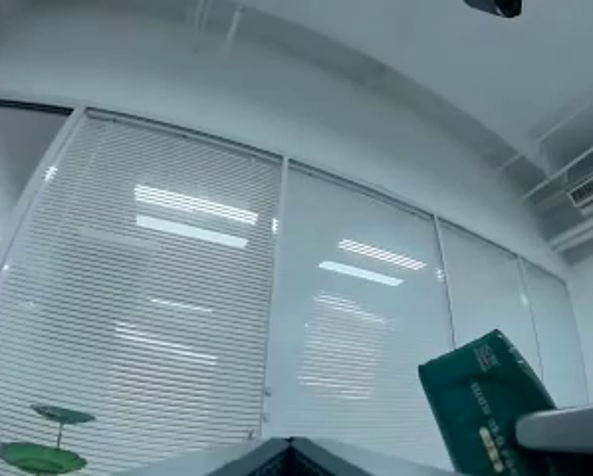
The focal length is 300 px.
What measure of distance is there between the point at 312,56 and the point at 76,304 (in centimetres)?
246.9

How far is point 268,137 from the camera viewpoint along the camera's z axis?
1751mm

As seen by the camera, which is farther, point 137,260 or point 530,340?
point 530,340

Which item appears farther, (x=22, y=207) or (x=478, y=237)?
(x=478, y=237)

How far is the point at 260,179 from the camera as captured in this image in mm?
1630

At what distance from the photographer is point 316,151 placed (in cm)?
185.7

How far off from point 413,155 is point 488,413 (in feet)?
8.017

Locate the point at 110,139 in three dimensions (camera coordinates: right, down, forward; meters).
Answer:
(-0.937, -0.533, 1.389)

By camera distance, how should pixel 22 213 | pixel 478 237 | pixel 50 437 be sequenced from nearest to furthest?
pixel 50 437 < pixel 22 213 < pixel 478 237

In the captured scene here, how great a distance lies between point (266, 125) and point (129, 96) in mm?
797

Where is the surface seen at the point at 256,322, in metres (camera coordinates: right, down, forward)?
(-0.169, 0.354, 1.217)

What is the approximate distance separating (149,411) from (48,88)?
1.770m

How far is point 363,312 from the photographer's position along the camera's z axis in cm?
145.5

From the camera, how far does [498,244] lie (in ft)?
7.524

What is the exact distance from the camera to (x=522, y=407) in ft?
0.474

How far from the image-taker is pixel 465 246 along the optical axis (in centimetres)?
209.0

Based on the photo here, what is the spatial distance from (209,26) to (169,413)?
2.593 m

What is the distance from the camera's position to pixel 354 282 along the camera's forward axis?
59.94 inches

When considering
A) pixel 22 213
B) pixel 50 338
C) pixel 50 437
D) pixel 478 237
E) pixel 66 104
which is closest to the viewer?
pixel 50 437

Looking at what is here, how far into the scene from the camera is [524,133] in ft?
8.386

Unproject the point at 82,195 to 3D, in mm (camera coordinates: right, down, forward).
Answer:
(-951, -225, 1188)

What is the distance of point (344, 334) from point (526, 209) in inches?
120.73

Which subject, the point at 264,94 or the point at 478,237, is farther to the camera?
the point at 478,237
